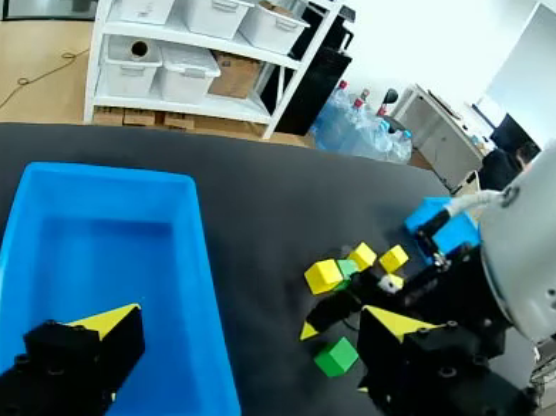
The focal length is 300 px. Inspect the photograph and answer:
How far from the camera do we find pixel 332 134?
1.944m

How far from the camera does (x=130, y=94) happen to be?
4.264 ft

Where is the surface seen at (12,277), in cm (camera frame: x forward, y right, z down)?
(15.9, -20.4, 5.7)

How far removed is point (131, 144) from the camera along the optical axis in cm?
37.3

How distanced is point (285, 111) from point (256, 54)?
0.536 meters

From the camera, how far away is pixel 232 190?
1.332 ft

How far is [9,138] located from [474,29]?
11.204 feet

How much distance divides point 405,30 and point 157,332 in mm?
2655

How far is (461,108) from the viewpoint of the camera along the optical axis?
2.861 meters

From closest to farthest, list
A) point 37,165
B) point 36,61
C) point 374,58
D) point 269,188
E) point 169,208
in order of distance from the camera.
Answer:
point 37,165 → point 169,208 → point 269,188 → point 36,61 → point 374,58

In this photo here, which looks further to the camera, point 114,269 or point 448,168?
point 448,168

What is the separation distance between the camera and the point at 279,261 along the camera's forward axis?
0.364m

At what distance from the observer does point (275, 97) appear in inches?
70.36

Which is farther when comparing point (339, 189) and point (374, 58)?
point (374, 58)

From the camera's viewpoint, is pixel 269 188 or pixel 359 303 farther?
pixel 269 188

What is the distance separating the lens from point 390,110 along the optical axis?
2620mm

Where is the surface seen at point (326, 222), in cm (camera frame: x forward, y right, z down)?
(45.6, 7.4, 2.2)

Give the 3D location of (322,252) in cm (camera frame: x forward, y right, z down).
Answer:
(41.0, 6.1, 6.1)

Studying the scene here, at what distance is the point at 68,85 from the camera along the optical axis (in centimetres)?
135.0

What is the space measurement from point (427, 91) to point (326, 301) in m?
2.977

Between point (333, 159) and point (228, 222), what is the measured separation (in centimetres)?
31.3

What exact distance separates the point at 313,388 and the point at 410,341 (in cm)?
25.0

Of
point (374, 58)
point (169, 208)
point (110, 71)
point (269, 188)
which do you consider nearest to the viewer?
point (169, 208)
